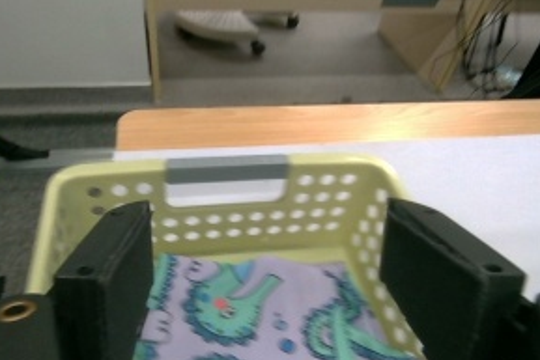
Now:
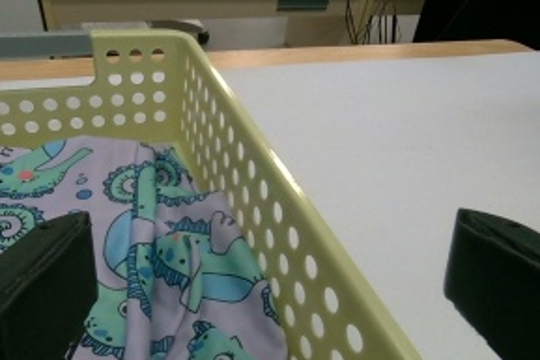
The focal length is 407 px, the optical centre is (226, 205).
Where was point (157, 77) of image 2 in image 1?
[341, 195]
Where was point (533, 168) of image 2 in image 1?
out of view
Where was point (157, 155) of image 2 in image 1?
[339, 284]
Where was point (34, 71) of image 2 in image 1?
[180, 125]
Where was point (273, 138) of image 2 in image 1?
hidden
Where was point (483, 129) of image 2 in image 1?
out of view
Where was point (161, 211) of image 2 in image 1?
out of view
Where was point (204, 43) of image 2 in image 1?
[293, 28]
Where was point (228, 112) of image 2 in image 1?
hidden
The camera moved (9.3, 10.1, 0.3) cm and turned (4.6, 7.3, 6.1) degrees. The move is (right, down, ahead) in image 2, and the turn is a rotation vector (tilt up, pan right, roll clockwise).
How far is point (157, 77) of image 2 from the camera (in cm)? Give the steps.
Same point in image 1: (341, 195)
Lens distortion: small
Without the rotation = (341, 195) rotated by (-4.6, -7.3, -6.1) degrees = (287, 218)
Parallax in y = 218 - 77 = 141 px
Pixels from centre = 218 - 205 = 13 px
Depth = (focal length * move down - pixels from centre * move ahead) / parallax = (407 * 10.1 - 13 * 0.3) / 141 = (4110.7 - 3.9) / 141 = 4106.8 / 141 = 29.1 cm
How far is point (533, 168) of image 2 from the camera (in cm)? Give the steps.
Same point in image 1: out of view, so can't triangulate
Depth by eye ~ 34.0 cm
